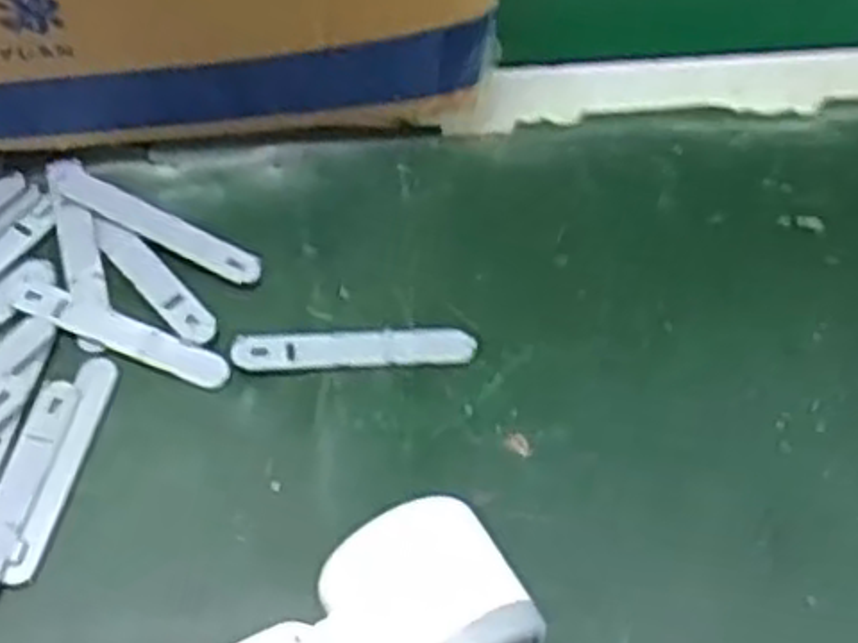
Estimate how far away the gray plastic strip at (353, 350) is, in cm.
46.6
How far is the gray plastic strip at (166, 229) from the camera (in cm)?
49.6
